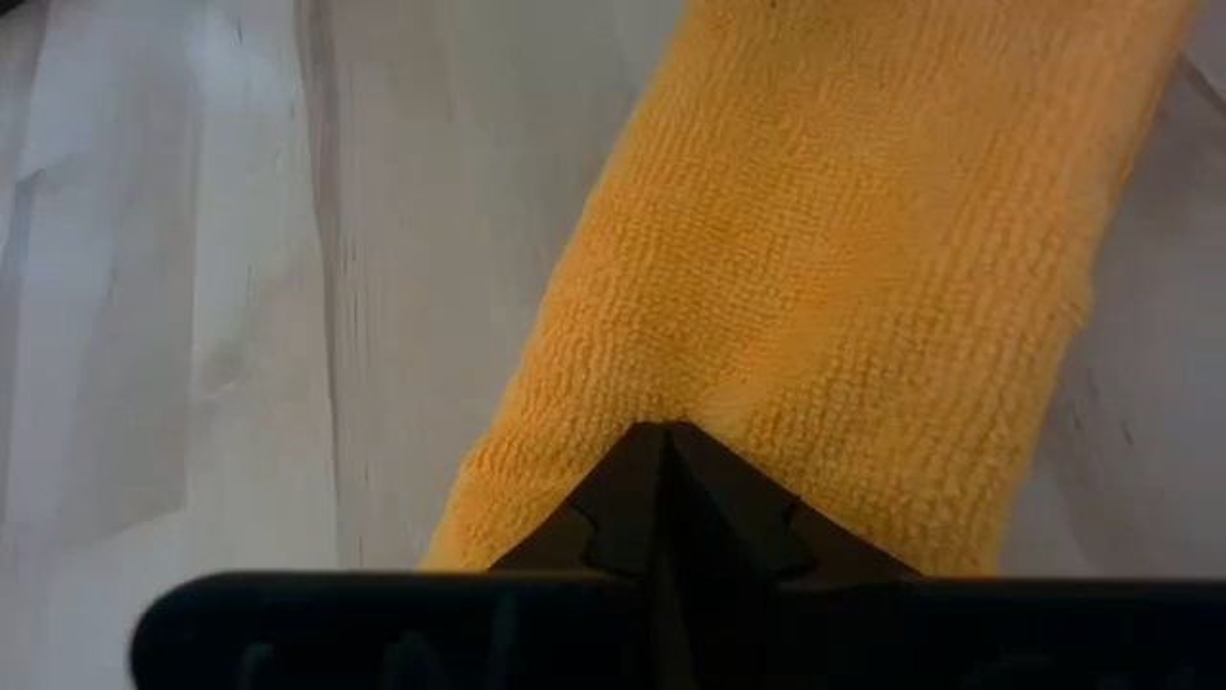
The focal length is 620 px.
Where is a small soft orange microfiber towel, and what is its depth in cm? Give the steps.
Pixel: (862, 324)
Edges: (588, 203), (1054, 375)
Apparent size = sqrt((1054 - 588)**2 + (375 - 203)**2) = 497 px
Physical size ~ 7.6 cm
Distance = focal length * physical size / apparent size = 620 * 7.6 / 497 = 9.5 cm
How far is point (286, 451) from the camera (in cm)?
12.6
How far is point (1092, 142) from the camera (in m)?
0.093
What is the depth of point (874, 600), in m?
0.041
